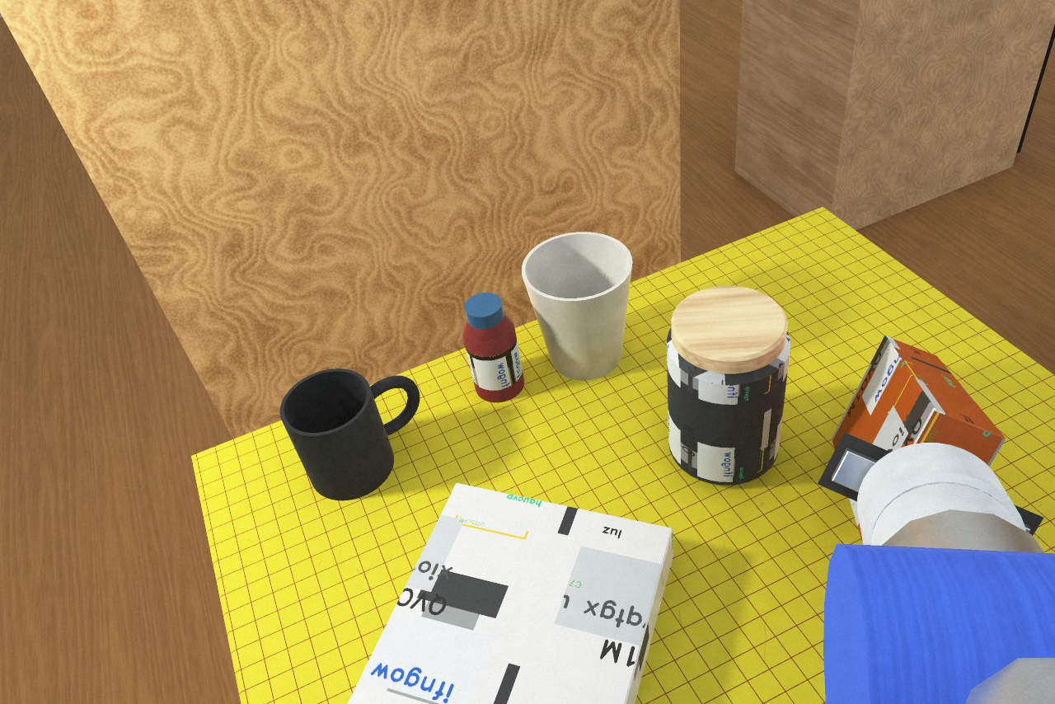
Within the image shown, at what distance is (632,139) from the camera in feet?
3.576

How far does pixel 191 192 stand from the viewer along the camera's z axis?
0.895 meters

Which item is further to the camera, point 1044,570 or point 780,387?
point 780,387

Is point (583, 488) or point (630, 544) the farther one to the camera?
point (583, 488)

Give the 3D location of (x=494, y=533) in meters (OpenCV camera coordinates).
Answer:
(-0.023, 0.125, 0.593)

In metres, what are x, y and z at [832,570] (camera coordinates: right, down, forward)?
(0.116, 0.083, 0.328)

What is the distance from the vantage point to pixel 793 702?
0.518m

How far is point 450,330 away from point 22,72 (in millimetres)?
2763

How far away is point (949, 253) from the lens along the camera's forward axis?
1.754 metres

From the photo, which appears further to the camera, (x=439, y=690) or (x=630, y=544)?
(x=630, y=544)

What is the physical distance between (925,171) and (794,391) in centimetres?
134.7

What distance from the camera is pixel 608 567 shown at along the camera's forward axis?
56.2cm

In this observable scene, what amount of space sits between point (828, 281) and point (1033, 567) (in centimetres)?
53.4

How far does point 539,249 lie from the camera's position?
71.4 cm

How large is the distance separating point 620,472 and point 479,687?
20.7 cm

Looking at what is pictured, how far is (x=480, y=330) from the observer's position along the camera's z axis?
2.238 ft

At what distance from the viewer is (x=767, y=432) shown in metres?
0.603
